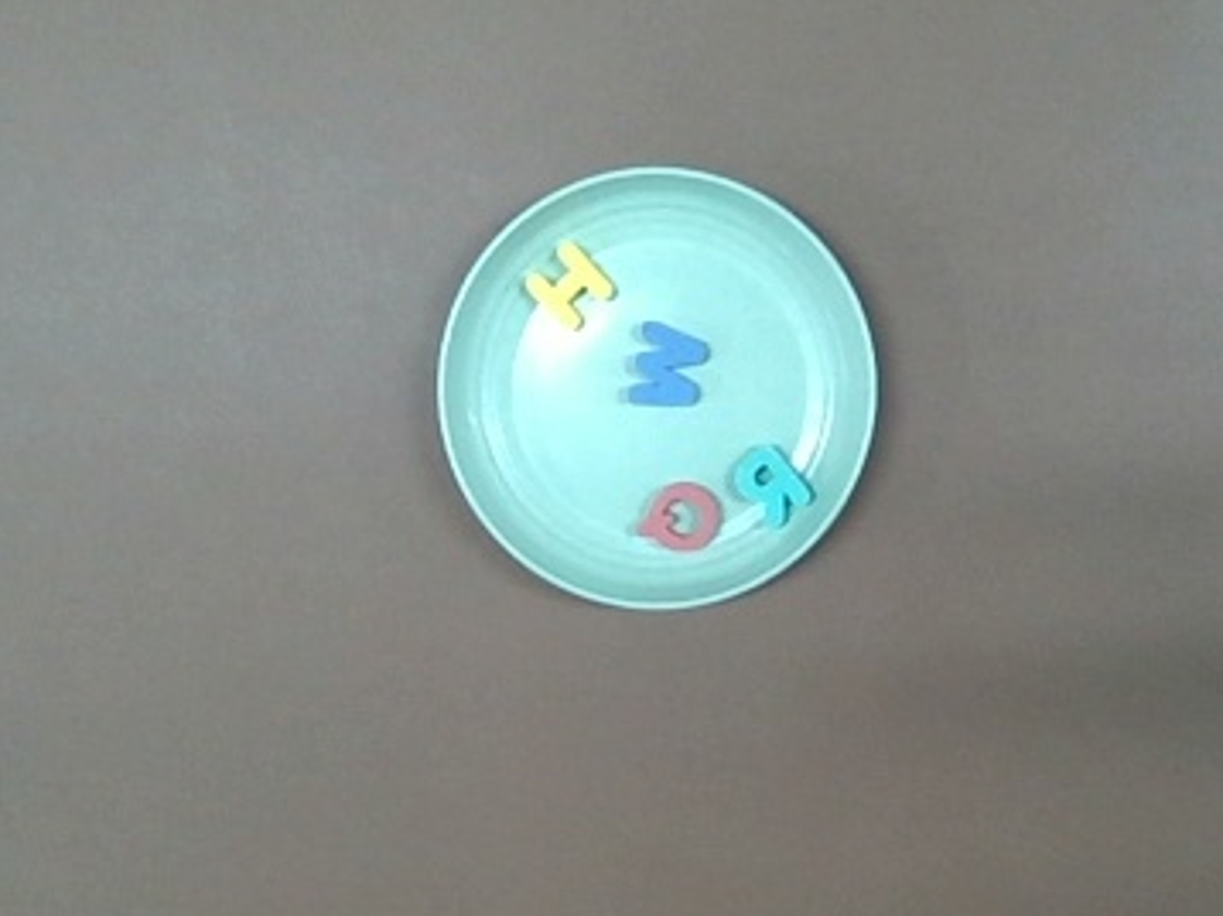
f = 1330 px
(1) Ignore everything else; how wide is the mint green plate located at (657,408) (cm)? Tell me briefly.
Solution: roughly 19.9 cm
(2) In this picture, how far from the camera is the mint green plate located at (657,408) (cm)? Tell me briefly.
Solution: Approximately 62.2 cm.
